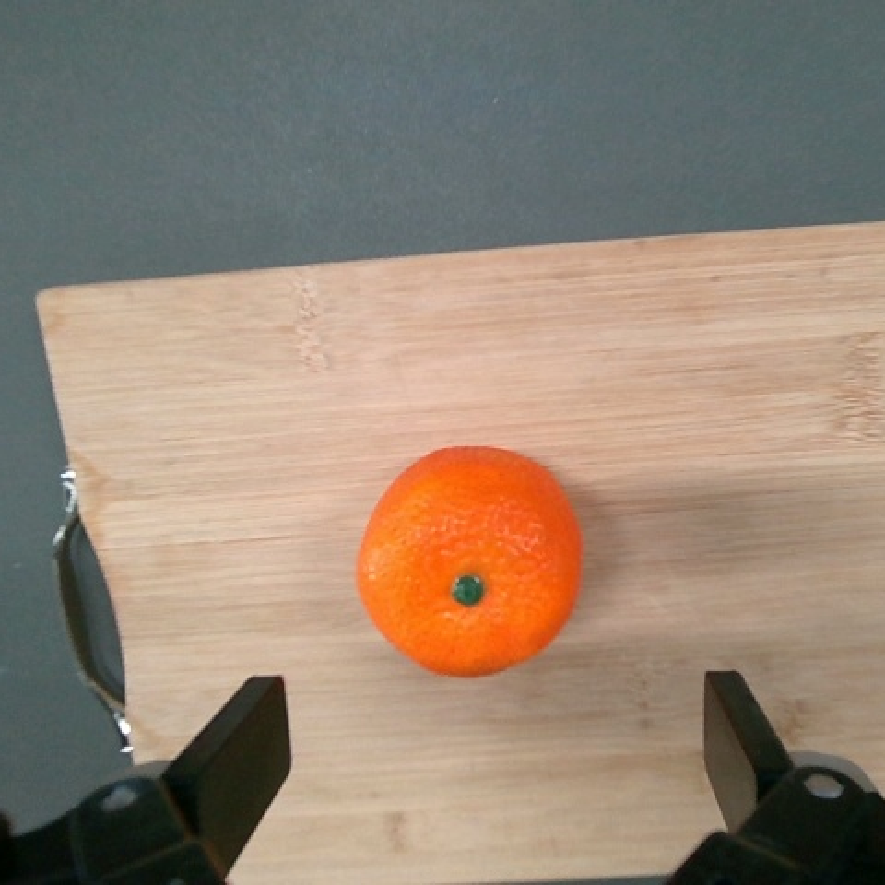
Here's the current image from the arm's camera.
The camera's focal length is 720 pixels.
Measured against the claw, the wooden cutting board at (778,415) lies right.
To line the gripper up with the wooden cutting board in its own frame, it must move 67 mm up.
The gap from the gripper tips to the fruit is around 48 mm.
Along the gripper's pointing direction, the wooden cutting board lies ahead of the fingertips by 83 mm.
